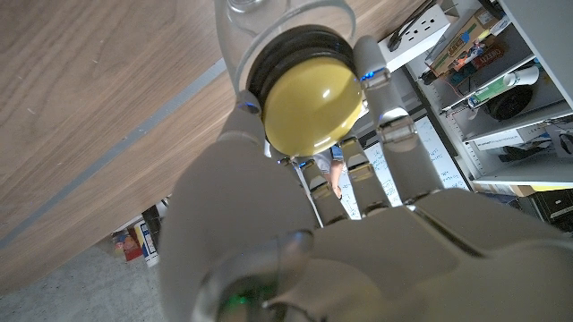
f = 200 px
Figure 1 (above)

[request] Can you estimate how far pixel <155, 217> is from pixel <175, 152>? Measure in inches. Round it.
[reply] It's about 17 in.
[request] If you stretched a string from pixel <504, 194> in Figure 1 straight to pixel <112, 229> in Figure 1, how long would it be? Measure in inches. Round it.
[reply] Somewhere around 97 in.
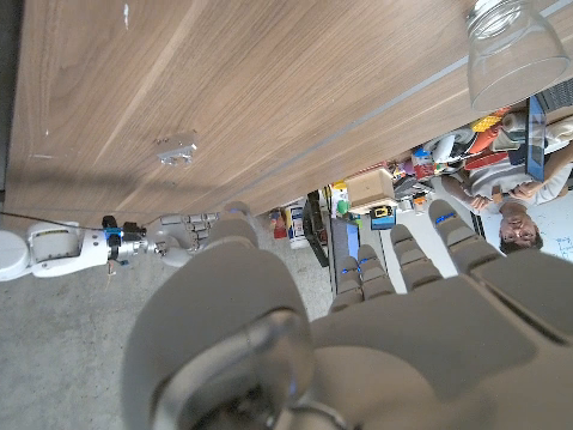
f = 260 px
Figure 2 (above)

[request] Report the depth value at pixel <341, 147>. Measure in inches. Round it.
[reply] I'd estimate 29 in.
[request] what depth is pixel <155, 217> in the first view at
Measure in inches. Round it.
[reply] Roughly 28 in from the viewpoint.
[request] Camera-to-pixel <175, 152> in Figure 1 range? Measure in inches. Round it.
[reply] 16 in.
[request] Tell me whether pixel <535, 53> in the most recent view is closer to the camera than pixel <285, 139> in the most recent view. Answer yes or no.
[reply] Yes.
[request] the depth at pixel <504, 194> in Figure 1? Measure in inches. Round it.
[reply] Roughly 62 in from the viewpoint.
